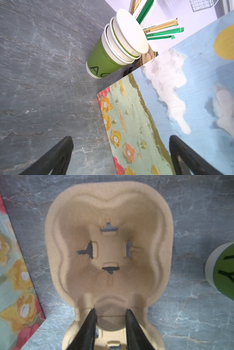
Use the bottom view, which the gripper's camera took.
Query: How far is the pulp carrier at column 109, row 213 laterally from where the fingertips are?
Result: 0.1cm right.
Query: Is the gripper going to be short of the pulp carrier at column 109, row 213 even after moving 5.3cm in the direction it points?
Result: No.
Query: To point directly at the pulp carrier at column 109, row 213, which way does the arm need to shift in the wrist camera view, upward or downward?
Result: Up.
